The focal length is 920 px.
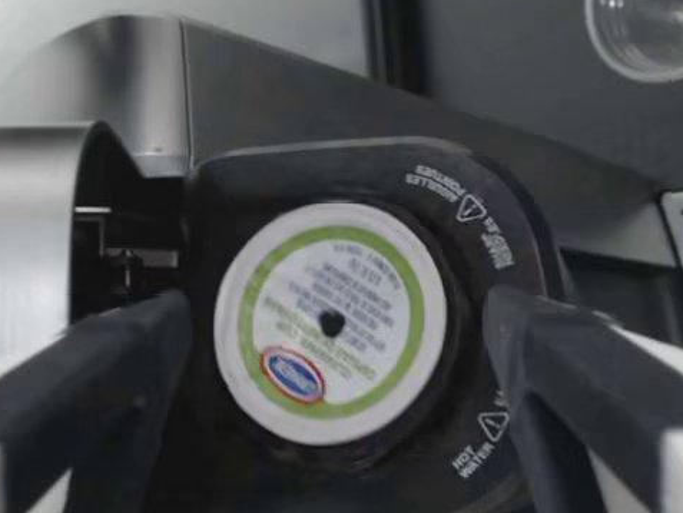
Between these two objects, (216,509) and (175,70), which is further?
(175,70)

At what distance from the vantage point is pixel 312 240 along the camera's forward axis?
7.58 inches

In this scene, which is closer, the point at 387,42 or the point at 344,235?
the point at 344,235

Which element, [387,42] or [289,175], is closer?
[289,175]

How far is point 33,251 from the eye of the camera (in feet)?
0.540

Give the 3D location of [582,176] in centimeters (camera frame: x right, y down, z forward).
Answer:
(10.2, -3.4, 39.0)

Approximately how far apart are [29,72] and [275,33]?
368 millimetres

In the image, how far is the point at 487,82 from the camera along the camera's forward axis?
1.840 ft

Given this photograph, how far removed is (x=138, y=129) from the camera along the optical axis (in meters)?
0.270

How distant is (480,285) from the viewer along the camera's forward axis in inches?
7.52

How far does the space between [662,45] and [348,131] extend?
184 millimetres

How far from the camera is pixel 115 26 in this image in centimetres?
28.1

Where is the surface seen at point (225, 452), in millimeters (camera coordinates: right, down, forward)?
(-26, 43, 202)

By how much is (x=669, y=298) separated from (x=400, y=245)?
0.255 meters

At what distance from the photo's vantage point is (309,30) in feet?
2.073

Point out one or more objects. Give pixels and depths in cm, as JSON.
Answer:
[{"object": "capsule", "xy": [332, 324], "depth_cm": 18.8}]

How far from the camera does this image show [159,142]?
0.268m

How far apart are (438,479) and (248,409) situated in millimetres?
42
